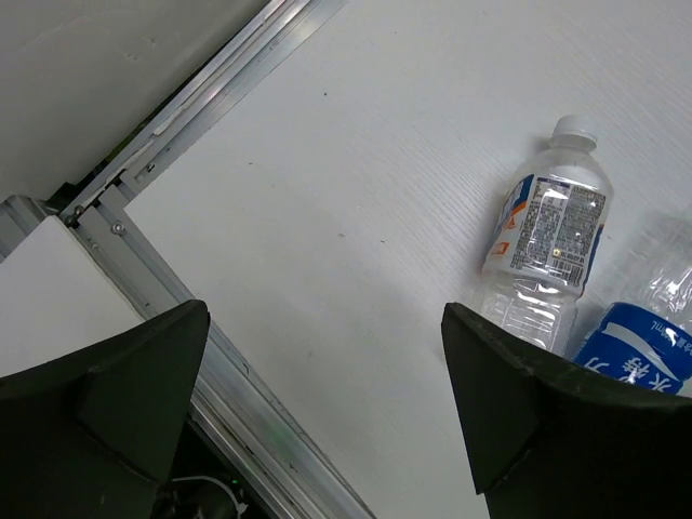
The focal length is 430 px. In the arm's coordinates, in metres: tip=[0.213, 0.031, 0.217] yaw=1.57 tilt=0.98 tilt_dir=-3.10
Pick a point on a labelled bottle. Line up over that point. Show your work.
Labelled bottle: at (551, 222)
Where the gripper would land: (349, 305)
Error right in the image ≈ 0.141 m
Error up in the image ≈ 0.057 m
Image right, in the arm's axes = (cos(yaw), sin(yaw)) = (cos(1.57), sin(1.57)) = (0.001, 1.000)
Image up, in the arm's axes = (-sin(yaw), cos(yaw)) = (-1.000, 0.001)
Move = error right * image right + error up * image up = 0.141 * (0.001, 1.000) + 0.057 * (-1.000, 0.001) = (-0.057, 0.141) m
Target = tip + move = (0.213, 0.031) + (-0.057, 0.141) = (0.156, 0.172) m
Length of the move = sqrt((-0.057)^2 + 0.141^2) = 0.152 m
Lined up before moving (within 0.02 m)? 0.152 >= 0.02, so no
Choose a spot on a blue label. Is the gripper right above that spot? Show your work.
Blue label: at (635, 346)
Where the gripper would land: (349, 305)
Error right in the image ≈ 0.194 m
Error up in the image ≈ -0.026 m
Image right, in the arm's axes = (cos(yaw), sin(yaw)) = (cos(1.57), sin(1.57)) = (0.001, 1.000)
Image up, in the arm's axes = (-sin(yaw), cos(yaw)) = (-1.000, 0.001)
Move = error right * image right + error up * image up = 0.194 * (0.001, 1.000) + (-0.026) * (-1.000, 0.001) = (0.026, 0.194) m
Target = tip + move = (0.213, 0.031) + (0.026, 0.194) = (0.239, 0.225) m
Length of the move = sqrt(0.026^2 + 0.194^2) = 0.196 m
Lined up (within 0.02 m)? 0.196 >= 0.02, so no
